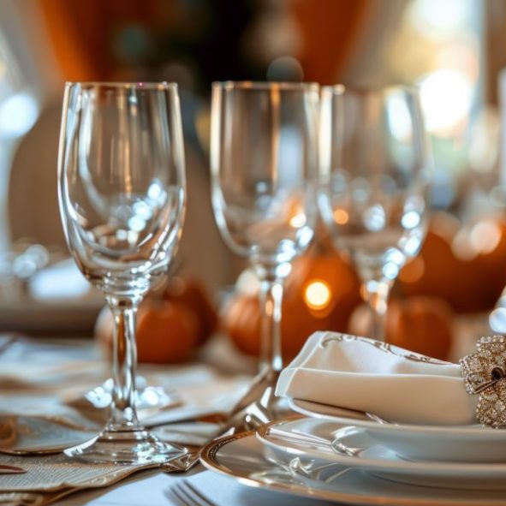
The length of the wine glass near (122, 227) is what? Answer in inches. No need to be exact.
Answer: A ruler laid along the wine glass near (122, 227) would read about 8 inches.
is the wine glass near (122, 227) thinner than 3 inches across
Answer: Yes.
